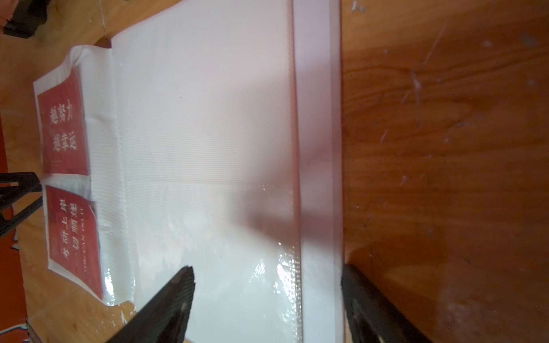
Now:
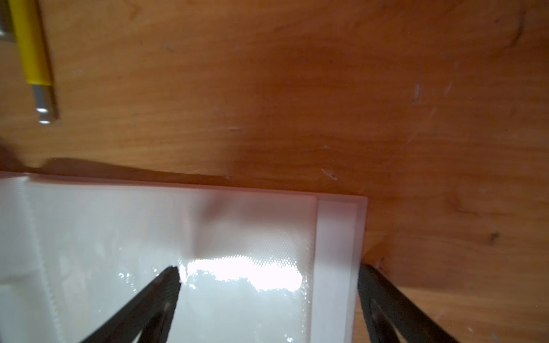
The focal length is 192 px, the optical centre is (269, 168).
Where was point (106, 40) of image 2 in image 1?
out of view
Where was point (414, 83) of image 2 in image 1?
out of view
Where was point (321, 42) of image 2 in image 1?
out of view
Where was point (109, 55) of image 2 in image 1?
out of view
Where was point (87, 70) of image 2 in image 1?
out of view
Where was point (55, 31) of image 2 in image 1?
out of view
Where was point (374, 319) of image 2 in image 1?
on the gripper
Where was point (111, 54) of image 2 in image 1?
out of view
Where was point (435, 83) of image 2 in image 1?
out of view
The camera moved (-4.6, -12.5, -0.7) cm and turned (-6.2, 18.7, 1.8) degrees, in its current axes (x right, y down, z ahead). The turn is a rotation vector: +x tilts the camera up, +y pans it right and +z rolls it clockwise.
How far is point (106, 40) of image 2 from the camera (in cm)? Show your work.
Match in image 1: out of view, so can't triangulate
Depth by eye: about 9.8 cm
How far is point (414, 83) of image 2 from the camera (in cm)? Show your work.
Match in image 1: out of view, so can't triangulate
Depth by eye: about 7.8 cm
